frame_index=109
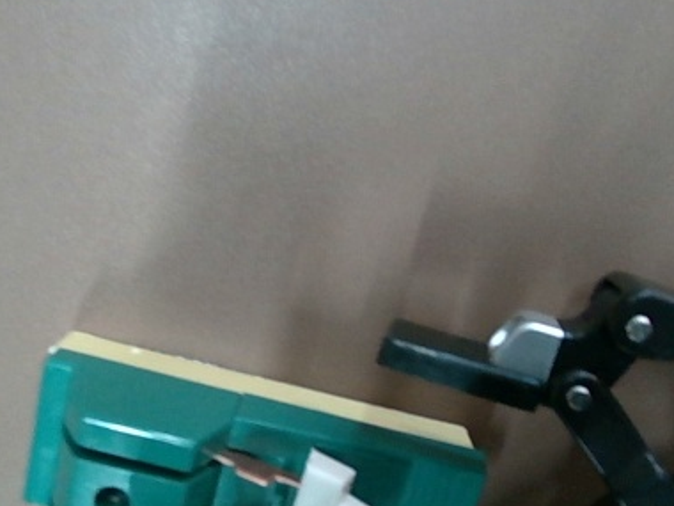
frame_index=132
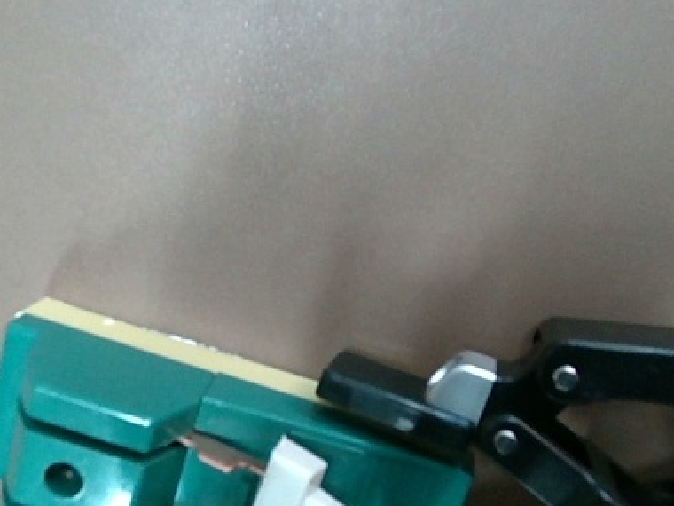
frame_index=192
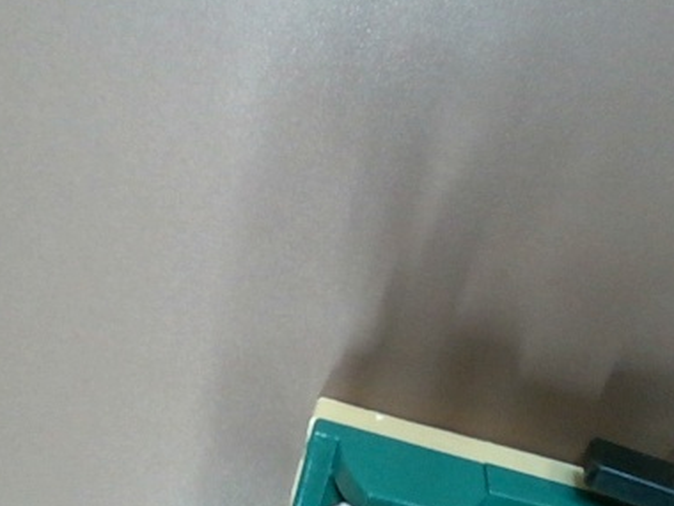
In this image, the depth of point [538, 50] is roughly 191 mm.
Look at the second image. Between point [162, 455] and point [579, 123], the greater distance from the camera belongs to point [579, 123].
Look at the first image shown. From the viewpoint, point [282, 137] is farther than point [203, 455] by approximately 31 mm.
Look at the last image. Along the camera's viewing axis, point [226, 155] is 204 mm out.
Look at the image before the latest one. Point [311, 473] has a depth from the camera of 142 mm.
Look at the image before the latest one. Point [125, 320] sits 183 mm from the camera.
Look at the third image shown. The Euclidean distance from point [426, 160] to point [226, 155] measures 58 mm.
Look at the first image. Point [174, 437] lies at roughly 152 mm from the camera.
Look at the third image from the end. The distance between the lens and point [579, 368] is 142 mm.
